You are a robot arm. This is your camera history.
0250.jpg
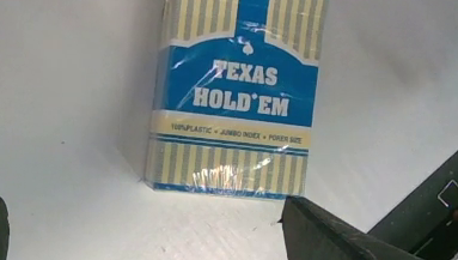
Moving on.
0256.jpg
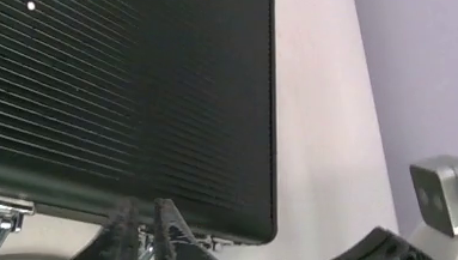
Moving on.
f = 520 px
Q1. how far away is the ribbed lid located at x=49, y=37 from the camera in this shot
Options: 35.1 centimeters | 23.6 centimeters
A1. 23.6 centimeters

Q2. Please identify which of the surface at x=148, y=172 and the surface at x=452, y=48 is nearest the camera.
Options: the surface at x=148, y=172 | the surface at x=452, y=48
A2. the surface at x=148, y=172

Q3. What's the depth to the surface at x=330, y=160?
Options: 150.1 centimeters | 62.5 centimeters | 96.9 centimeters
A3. 62.5 centimeters

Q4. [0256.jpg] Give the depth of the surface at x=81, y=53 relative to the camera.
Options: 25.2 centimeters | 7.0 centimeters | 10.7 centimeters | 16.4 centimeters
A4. 25.2 centimeters

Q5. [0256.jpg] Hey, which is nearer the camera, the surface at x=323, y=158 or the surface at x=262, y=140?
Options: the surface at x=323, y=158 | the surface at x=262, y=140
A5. the surface at x=262, y=140

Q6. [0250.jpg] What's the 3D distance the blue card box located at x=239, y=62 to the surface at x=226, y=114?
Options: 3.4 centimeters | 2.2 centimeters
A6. 2.2 centimeters

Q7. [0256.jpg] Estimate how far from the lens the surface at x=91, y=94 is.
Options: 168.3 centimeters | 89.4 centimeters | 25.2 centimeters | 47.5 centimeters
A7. 25.2 centimeters

